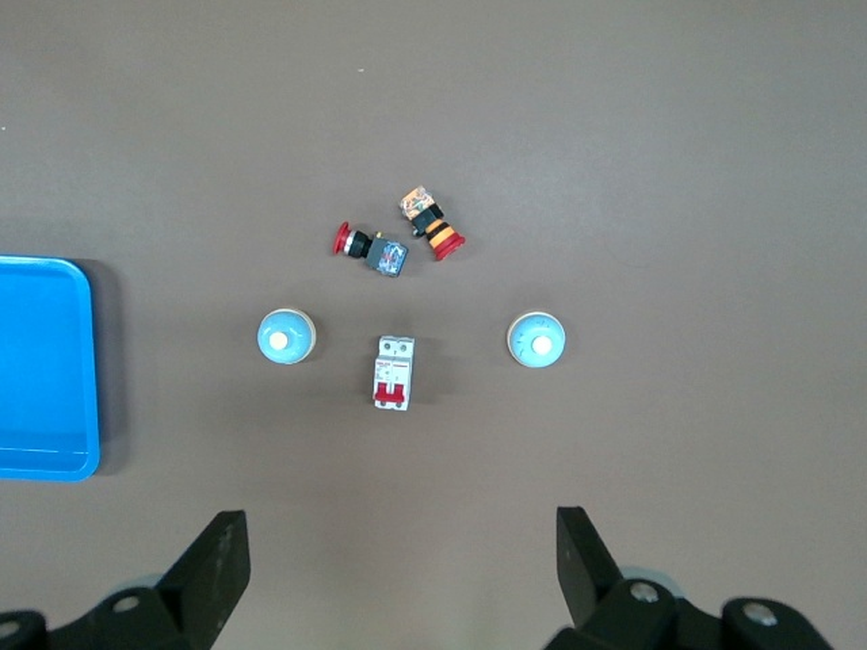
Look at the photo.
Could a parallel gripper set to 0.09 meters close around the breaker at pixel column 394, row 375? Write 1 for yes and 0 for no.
1

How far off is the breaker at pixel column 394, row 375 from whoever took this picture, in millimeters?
548

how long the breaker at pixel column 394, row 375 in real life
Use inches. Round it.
3

